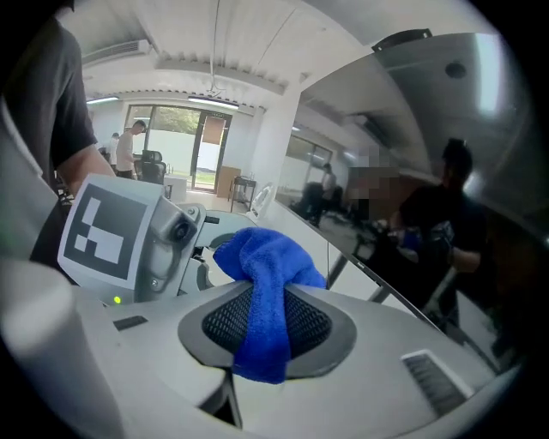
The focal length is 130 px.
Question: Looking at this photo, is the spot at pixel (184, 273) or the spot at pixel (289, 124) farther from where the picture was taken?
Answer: the spot at pixel (289, 124)

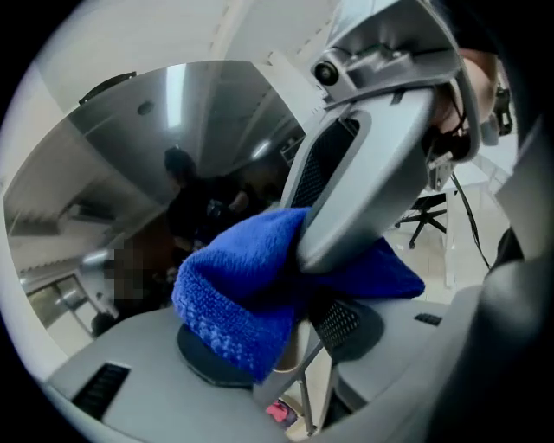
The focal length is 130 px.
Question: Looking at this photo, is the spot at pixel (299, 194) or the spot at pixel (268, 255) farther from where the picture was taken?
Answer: the spot at pixel (299, 194)

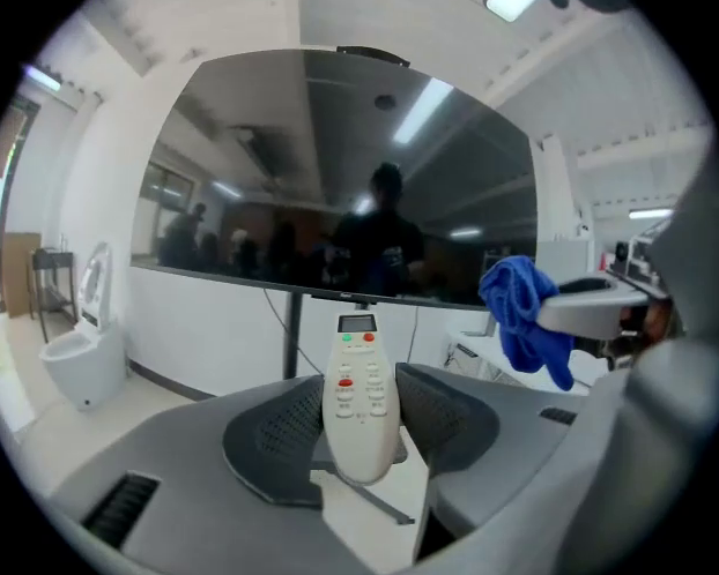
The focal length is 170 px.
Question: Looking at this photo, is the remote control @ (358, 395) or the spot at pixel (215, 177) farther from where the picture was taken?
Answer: the spot at pixel (215, 177)

